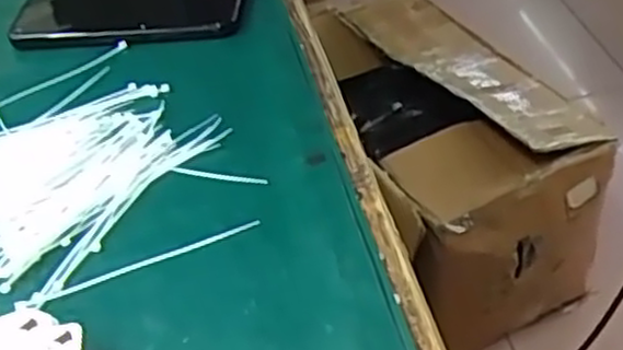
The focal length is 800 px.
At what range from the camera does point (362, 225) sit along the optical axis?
38.9 centimetres

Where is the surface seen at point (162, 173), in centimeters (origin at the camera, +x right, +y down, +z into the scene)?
(-8.0, -0.1, 43.1)

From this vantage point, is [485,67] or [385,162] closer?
[385,162]

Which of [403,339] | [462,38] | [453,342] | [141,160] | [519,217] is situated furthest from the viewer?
[462,38]

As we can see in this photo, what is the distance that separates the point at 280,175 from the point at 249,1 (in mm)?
176

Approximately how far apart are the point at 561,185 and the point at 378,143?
1.409 feet

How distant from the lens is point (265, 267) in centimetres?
37.5

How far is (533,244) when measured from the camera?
1.08 metres

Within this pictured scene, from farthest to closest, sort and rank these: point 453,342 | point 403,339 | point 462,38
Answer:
point 462,38 → point 453,342 → point 403,339

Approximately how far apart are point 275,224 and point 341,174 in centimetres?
4.9

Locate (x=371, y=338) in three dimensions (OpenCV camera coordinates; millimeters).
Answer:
(26, 69, 337)

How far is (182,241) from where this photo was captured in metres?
0.40

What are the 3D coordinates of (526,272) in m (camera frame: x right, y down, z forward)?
(0.298, 0.136, 1.099)

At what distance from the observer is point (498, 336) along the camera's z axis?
121.7 centimetres

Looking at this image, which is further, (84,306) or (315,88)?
(315,88)

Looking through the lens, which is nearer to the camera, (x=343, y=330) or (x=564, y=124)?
(x=343, y=330)

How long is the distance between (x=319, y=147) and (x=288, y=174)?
0.03m

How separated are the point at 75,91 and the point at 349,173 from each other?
19.3 centimetres

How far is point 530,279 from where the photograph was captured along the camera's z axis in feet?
3.66

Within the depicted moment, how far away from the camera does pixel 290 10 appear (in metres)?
0.55

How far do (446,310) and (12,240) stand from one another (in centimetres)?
81.0

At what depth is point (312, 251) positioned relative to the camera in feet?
1.24

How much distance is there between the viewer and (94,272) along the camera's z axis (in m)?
0.38
